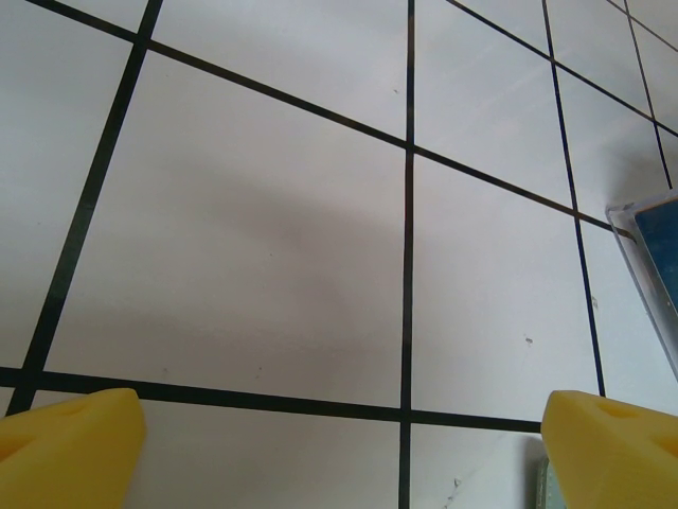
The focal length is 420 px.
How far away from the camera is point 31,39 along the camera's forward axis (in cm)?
11.3

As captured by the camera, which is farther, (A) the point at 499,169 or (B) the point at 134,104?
(A) the point at 499,169

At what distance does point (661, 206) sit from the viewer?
209 millimetres

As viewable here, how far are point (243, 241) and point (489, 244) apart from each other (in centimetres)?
10.2

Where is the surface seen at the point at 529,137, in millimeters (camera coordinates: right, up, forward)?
(95, 59, 207)

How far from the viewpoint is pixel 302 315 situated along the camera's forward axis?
12.4 centimetres

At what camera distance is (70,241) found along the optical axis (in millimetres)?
103

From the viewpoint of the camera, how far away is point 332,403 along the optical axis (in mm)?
121

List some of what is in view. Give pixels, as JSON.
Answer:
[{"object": "clear box", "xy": [647, 240]}]

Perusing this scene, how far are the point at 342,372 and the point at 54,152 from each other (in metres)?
0.098

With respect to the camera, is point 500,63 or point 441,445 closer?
point 441,445

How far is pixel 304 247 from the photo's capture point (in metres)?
0.132

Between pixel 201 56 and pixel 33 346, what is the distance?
9.8cm

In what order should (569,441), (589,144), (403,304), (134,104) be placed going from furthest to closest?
(589,144)
(403,304)
(134,104)
(569,441)

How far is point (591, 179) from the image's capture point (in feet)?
0.728

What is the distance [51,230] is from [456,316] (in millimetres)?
126

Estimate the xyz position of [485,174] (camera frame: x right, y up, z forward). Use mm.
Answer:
(65, 36, 183)

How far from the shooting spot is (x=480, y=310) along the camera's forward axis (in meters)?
0.157
